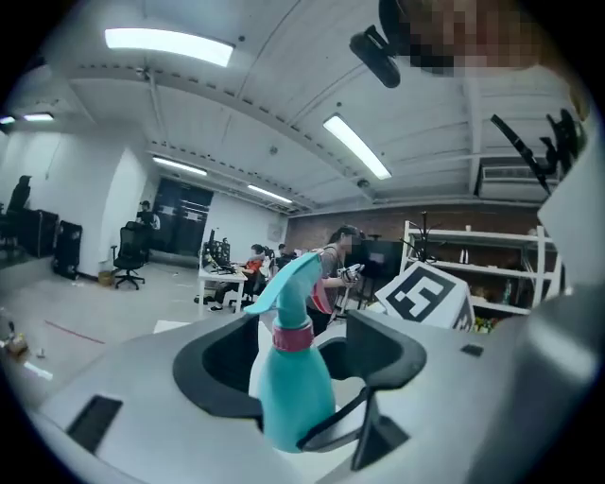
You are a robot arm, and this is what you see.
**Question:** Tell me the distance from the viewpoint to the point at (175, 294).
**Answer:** I'd estimate 2.149m.

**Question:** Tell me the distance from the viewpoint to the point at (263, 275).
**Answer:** I'd estimate 2.260m.

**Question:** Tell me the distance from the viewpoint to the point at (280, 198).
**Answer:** I'd estimate 3.819m.

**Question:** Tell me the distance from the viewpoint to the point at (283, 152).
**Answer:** I'd estimate 2.357m.

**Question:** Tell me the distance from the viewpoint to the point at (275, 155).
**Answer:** I'd estimate 2.468m.

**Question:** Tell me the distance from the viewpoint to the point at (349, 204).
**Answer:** I'd estimate 3.638m.

